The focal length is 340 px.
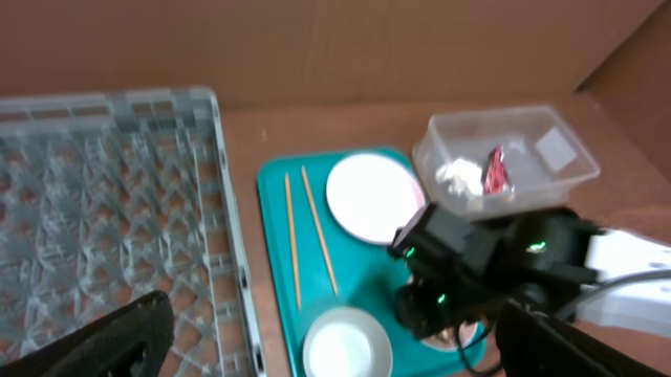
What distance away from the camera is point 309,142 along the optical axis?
691mm

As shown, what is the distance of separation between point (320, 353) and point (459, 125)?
505 mm

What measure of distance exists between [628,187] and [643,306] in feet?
2.421

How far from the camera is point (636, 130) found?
2.906ft

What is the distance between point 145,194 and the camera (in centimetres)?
54.0

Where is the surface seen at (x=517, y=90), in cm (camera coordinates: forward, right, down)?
(90.0, 48.2, -26.2)

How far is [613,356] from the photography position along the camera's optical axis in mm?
62

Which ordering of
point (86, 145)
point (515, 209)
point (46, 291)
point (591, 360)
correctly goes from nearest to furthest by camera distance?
point (591, 360), point (46, 291), point (86, 145), point (515, 209)

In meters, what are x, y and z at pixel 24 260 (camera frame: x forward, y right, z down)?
(0.461, -0.426, 0.098)

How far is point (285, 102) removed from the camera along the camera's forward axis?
72.8 cm

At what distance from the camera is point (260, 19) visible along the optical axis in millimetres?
557

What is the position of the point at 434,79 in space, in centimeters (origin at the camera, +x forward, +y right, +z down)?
(78.4, 22.7, -25.4)

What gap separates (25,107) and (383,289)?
60.8 cm

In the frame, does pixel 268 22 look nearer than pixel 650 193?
Yes

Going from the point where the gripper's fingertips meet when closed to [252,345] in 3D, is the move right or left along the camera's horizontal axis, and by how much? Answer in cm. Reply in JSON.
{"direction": "left", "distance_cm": 9.6}

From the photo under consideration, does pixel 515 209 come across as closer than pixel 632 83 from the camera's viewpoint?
Yes

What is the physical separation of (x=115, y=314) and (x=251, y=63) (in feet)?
2.022

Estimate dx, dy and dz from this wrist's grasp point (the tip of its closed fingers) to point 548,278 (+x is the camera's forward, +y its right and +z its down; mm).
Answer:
(168, 167, 36)

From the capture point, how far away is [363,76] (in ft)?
2.371

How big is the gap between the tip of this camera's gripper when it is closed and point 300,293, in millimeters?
449

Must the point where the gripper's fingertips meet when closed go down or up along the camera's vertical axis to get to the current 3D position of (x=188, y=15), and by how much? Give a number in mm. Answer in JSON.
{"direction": "up", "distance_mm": 303}

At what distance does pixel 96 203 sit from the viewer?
520 mm

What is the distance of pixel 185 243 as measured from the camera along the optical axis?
516 mm

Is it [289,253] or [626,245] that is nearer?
[626,245]

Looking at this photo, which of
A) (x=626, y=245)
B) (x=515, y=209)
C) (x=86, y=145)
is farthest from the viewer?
(x=515, y=209)

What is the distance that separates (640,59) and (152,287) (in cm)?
118.3

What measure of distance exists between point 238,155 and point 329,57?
25.8 cm
